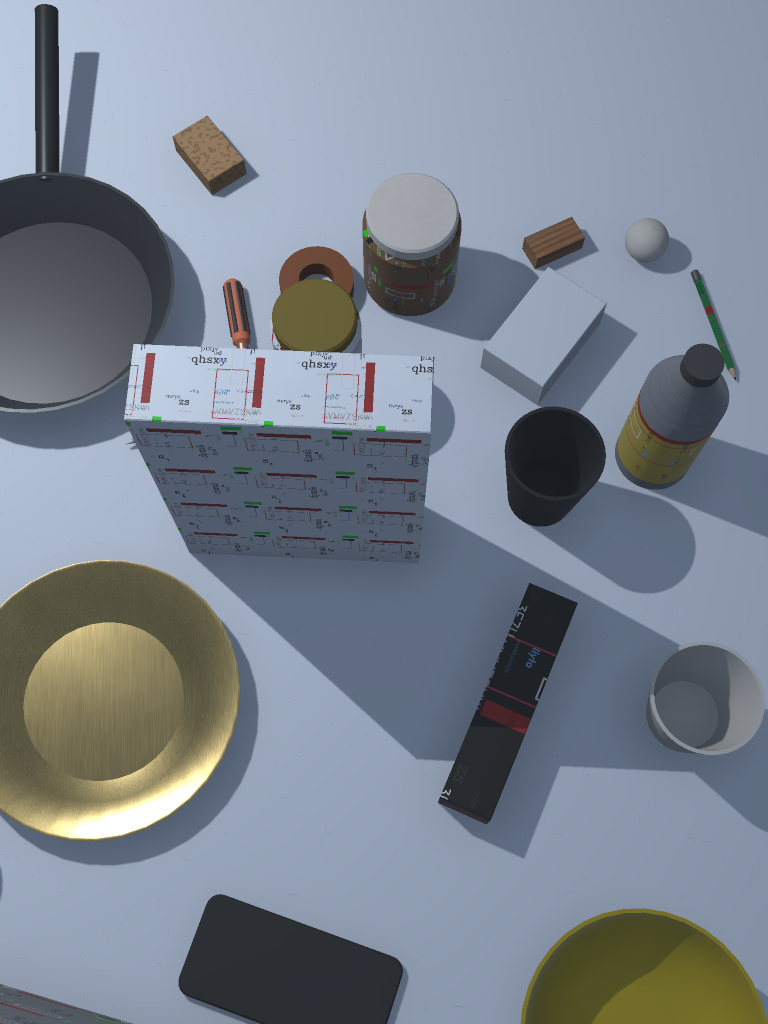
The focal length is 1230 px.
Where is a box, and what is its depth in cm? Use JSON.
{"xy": [542, 335], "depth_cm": 107.7}
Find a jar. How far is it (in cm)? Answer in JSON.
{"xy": [411, 244], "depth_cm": 102.5}
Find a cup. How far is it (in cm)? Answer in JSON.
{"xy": [551, 463], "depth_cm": 106.5}
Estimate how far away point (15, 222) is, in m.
1.148
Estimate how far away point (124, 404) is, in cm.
109.8
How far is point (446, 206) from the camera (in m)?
1.037
